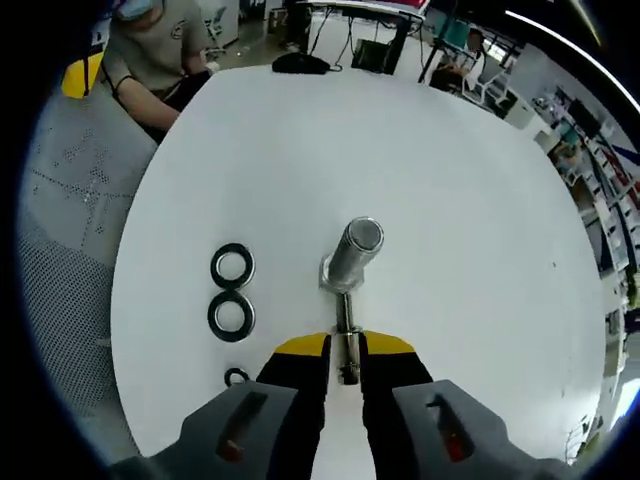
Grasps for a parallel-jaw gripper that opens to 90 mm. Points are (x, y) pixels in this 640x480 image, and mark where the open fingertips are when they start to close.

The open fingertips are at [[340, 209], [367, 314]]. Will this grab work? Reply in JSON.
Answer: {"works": true}

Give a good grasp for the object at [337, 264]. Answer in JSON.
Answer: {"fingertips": [[315, 222], [382, 300]]}

